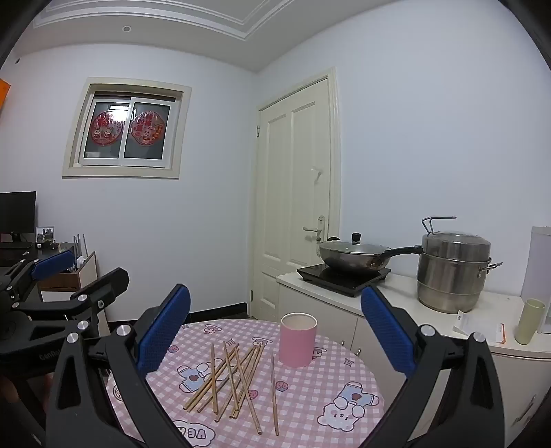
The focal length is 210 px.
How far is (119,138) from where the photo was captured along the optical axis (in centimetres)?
131.2

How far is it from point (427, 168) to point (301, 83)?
1.15 metres

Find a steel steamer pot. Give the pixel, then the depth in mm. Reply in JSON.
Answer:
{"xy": [451, 272], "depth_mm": 454}

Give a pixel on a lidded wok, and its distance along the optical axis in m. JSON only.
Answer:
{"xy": [351, 257], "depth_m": 0.728}

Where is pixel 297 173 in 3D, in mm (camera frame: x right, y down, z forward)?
(161, -364, 1480)

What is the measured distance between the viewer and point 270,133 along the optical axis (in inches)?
67.55

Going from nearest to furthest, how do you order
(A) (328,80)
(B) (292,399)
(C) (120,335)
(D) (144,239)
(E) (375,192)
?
(C) (120,335) → (B) (292,399) → (E) (375,192) → (A) (328,80) → (D) (144,239)

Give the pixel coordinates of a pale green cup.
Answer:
(530, 321)

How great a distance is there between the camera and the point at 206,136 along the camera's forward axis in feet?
5.53

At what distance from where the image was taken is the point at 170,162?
5.180 feet

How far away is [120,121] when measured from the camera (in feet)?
4.22

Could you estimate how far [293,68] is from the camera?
1.46m

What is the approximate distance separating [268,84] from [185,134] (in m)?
0.93

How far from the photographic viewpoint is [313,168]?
1356 mm

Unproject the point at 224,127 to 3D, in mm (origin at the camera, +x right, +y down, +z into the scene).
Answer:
(-458, -890, 1769)

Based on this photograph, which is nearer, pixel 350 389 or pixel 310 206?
pixel 350 389

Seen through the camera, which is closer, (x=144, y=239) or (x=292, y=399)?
(x=292, y=399)

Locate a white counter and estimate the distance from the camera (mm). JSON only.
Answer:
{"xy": [403, 297], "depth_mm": 629}

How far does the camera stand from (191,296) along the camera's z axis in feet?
5.59

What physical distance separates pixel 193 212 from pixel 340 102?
138.3cm

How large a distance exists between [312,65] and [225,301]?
219.8cm
